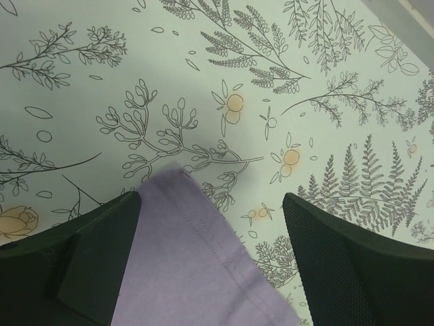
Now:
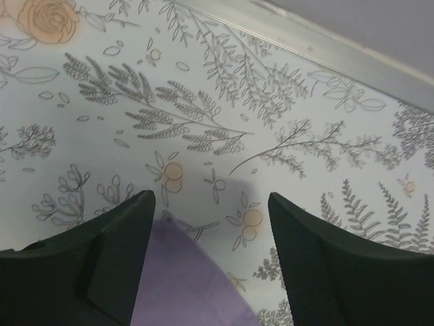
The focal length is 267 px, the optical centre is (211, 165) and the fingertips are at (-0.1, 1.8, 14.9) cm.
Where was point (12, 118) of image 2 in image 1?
[82, 14]
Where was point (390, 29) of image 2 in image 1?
out of view
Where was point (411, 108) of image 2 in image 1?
out of view
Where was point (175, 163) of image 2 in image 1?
[238, 95]
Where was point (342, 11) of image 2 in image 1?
out of view
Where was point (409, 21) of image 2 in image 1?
out of view
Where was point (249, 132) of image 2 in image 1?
[306, 76]
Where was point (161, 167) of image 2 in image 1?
[225, 97]
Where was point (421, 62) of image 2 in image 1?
out of view
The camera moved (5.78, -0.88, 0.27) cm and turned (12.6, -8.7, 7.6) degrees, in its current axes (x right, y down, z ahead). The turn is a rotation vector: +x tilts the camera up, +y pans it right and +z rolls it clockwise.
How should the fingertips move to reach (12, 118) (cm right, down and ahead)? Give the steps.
Same point in image 1: (82, 14)
Lens distortion: small
Without the rotation = (82, 14) rotated by (-12.6, 8.7, -7.6) degrees = (125, 103)
Parallax in x = 125 - 12 = 113 px
Pixels from centre = 125 - 211 = -86 px
Depth = (focal length · move right - pixels from centre · move ahead) / parallax = (267 · 5.78 - (-86) · 0.27) / 113 = (1543.26 - (-23.22)) / 113 = 1566.48 / 113 = 13.9 cm
Right of the camera ≈ -10.6 cm
Down from the camera ≈ -2.5 cm
Offset = (right, down, depth) - fingertips = (-10.6, -2.5, 13.9) - (-0.1, 1.8, 14.9) = (-10.5, -4.3, -1.0) cm
Would closing now pinch that exact spot? no
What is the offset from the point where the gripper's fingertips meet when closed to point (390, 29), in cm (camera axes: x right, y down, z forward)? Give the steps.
Same point in image 1: out of view, so can't triangulate
Depth ≈ 15.9 cm
Right of the camera ≈ 10.8 cm
Down from the camera ≈ -8.2 cm
Offset = (right, down, depth) - fingertips = (10.8, -8.2, 15.9) - (-0.1, 1.8, 14.9) = (10.9, -10.0, 1.0) cm
Would closing now pinch that exact spot? no
